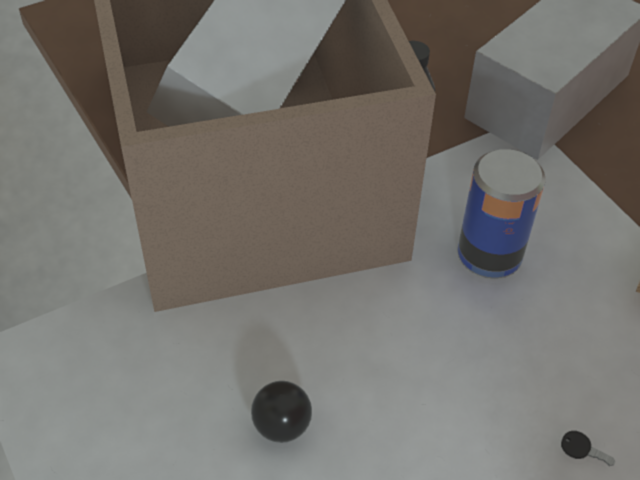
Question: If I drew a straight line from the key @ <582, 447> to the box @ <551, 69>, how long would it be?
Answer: 0.403 metres

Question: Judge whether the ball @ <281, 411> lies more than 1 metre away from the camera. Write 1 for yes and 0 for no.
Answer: 0

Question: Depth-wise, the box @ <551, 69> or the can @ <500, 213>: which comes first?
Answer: the can

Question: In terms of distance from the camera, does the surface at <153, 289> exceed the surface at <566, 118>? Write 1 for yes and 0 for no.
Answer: 0

